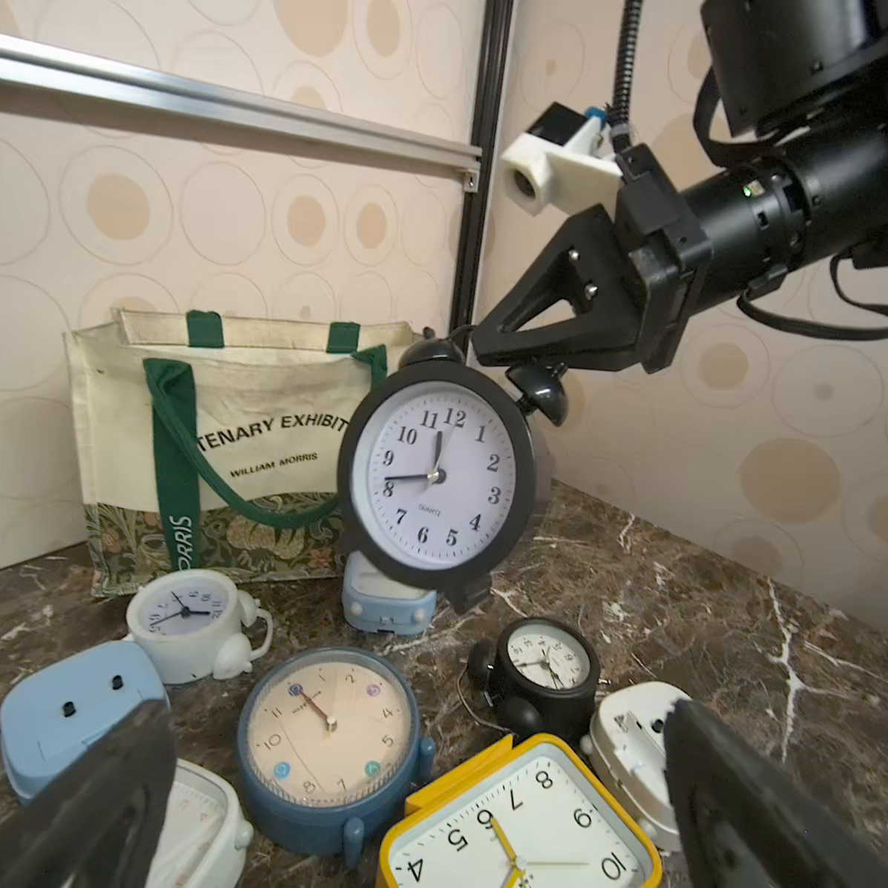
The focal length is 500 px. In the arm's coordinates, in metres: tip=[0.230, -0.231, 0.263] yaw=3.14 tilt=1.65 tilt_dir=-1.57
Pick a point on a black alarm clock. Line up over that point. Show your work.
Black alarm clock: pixel (439, 475)
Spot straight below the gripper: below the image
Offset right in the image ≈ 0.011 m
Offset up in the image ≈ 0.152 m
Image right, in the arm's axes = (cos(yaw), sin(yaw)) = (cos(3.14), sin(3.14)) = (-1.000, 0.002)
Image up, in the arm's axes = (-sin(yaw), cos(yaw)) = (-0.002, -1.000)
Move = offset right · image right + offset up · image up = 0.011 · (-1.000, 0.002) + 0.152 · (-0.002, -1.000) = (-0.011, -0.152) m
Goal = tip + move = (0.230, -0.231) + (-0.011, -0.152) = (0.219, -0.383) m
Distance to move = √((-0.011)² + (-0.152)²) = 0.152 m
Already lined up (within 0.02 m)? 0.152 ≥ 0.02, so no
